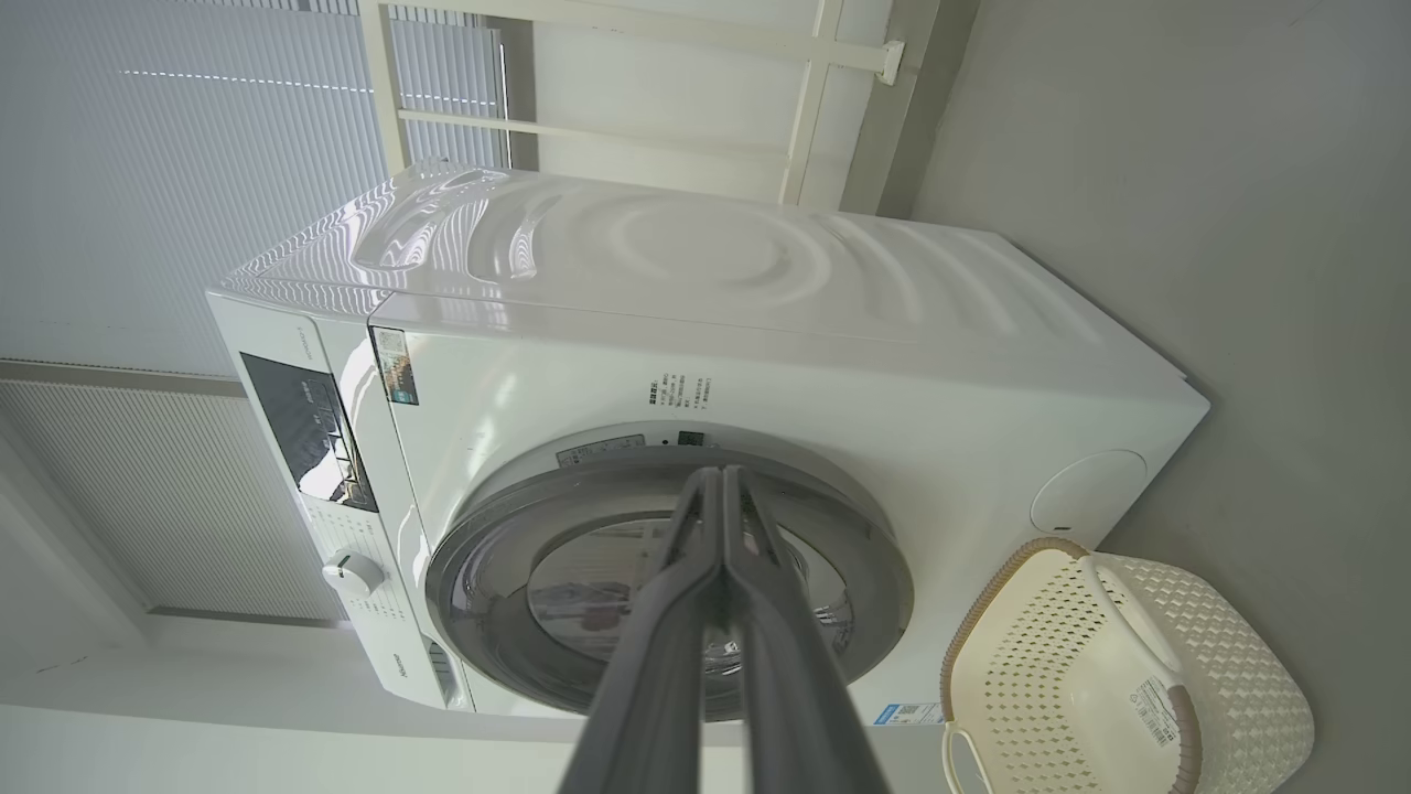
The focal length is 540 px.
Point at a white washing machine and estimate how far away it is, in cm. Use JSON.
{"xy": [526, 340], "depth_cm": 37.7}
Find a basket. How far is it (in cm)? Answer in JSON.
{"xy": [1089, 707], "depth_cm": 55.9}
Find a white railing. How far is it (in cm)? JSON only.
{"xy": [820, 51], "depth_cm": 102.1}
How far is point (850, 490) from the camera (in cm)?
44.7
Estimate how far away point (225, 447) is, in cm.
170.5
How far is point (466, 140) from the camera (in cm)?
119.0
